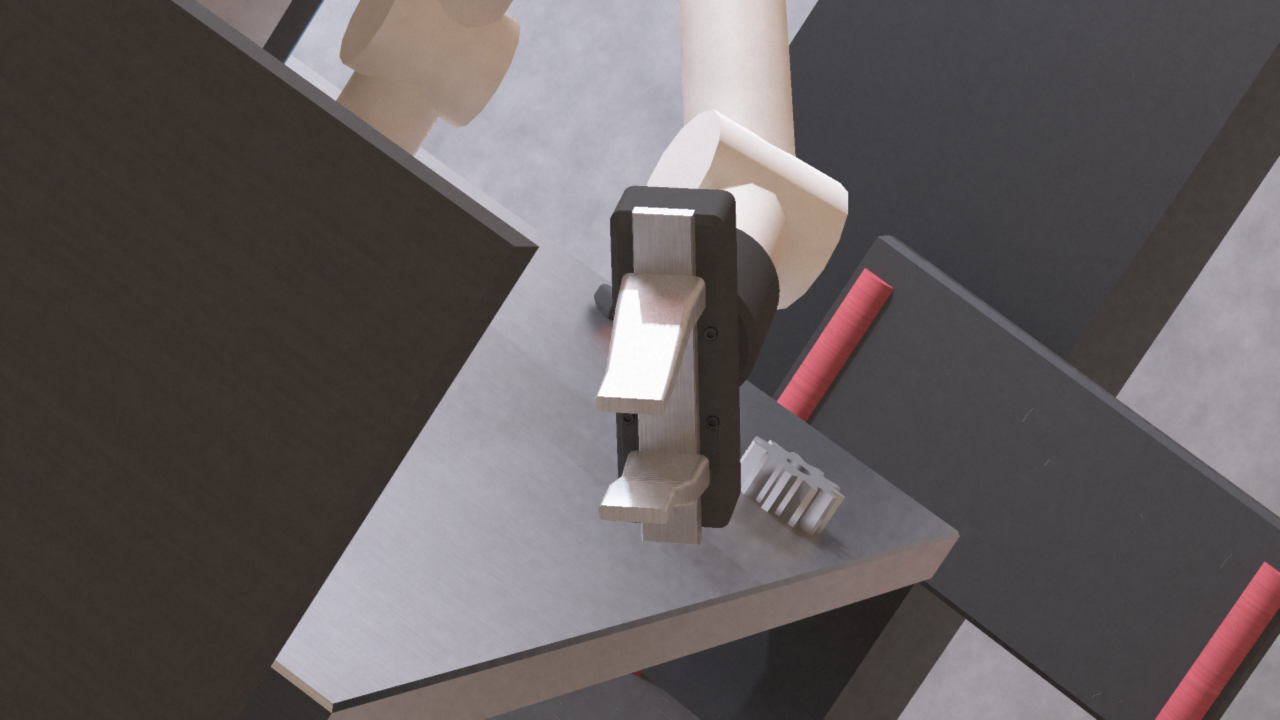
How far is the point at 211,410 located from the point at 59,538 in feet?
0.19

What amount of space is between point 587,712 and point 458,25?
1.25 m

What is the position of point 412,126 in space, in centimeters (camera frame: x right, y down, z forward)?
(-10.0, -10.3, 179.1)

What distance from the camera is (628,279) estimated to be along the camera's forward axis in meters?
1.39

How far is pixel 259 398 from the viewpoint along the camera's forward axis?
3.597ft

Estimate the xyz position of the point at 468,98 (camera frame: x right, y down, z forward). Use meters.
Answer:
(-0.075, -0.115, 1.785)

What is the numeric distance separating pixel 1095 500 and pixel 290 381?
76.29 inches

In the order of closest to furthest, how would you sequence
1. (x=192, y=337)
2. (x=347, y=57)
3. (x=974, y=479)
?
(x=192, y=337)
(x=347, y=57)
(x=974, y=479)

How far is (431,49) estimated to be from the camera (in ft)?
5.82

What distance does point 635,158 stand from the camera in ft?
14.32

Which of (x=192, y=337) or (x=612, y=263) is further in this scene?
(x=612, y=263)

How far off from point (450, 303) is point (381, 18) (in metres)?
0.71

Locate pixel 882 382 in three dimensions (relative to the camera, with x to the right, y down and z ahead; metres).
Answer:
(0.182, 0.017, 3.056)

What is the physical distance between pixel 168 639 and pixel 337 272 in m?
0.11

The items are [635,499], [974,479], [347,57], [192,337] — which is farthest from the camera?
[974,479]

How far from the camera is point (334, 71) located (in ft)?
13.96

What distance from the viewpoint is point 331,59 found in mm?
4248

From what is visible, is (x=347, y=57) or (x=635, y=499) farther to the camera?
(x=347, y=57)

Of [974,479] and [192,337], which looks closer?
[192,337]

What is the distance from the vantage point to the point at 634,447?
1.43m

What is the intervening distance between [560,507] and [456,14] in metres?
0.26

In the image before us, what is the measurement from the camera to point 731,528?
1.76 m

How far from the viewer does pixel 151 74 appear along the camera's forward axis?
110.4cm
